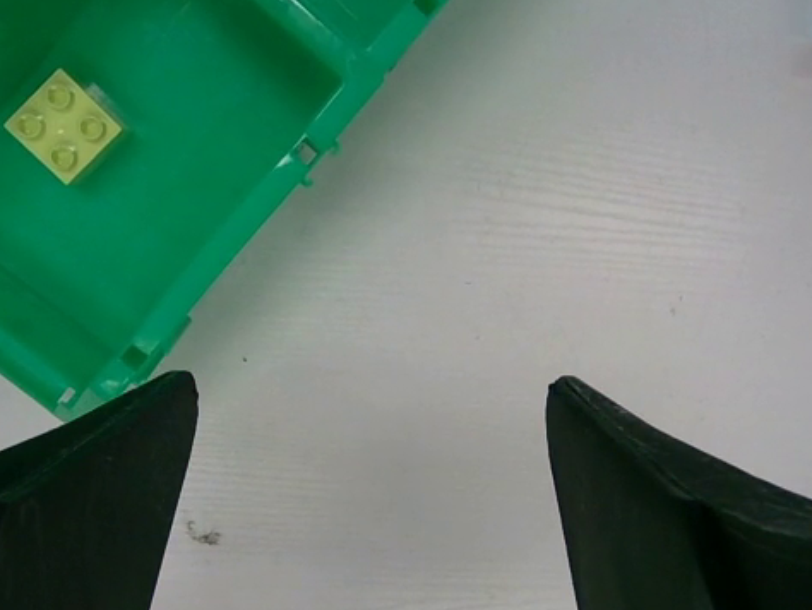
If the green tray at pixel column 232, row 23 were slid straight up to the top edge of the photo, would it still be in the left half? Yes.
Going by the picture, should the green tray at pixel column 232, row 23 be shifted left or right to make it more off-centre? Left.
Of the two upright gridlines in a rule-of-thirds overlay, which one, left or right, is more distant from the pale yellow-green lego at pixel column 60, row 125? Right.
